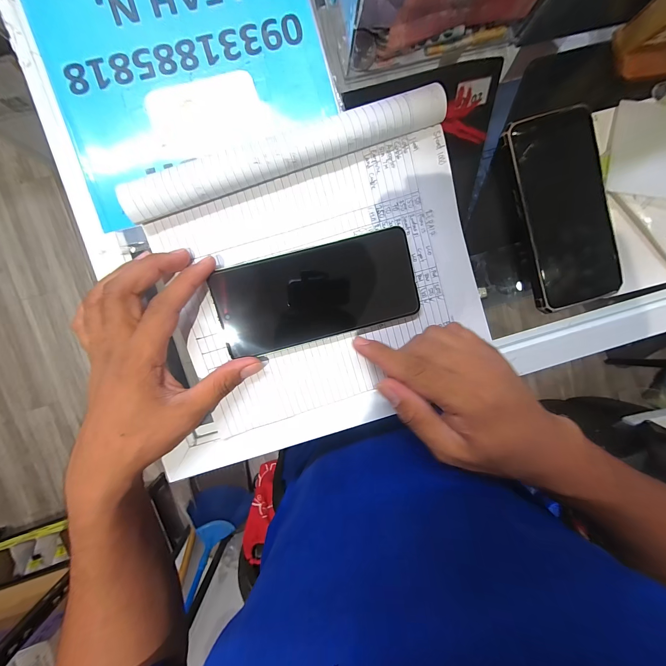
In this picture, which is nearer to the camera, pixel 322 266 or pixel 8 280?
pixel 322 266

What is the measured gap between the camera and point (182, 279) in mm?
202

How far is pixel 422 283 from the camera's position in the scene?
0.25 metres

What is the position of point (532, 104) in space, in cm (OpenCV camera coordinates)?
(21.5, -24.6, 30.4)

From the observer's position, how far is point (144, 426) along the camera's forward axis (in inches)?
7.70

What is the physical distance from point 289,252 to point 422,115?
0.14 m

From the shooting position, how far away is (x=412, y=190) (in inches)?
9.25

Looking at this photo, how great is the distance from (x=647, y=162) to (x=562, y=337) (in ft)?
0.56

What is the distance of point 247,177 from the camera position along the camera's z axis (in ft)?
0.69

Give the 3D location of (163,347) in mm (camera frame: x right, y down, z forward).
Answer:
(-122, 10, 203)

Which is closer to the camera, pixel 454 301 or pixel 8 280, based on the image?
pixel 454 301

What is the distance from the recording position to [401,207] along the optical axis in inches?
9.32

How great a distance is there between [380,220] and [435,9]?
143 mm

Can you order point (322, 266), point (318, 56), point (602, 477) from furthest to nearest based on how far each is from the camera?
point (322, 266)
point (318, 56)
point (602, 477)

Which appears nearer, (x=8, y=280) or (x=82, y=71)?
(x=82, y=71)

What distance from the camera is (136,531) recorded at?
0.23 m

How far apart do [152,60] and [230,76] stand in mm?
60

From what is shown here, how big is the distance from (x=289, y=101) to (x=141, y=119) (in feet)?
0.39

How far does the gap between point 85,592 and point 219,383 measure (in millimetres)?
188

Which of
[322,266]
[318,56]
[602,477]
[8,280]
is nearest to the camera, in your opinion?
[602,477]

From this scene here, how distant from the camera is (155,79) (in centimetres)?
22.5

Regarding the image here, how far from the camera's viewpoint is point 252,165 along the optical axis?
206 millimetres

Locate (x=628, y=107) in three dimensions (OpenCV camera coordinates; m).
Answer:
(0.261, -0.200, 0.250)
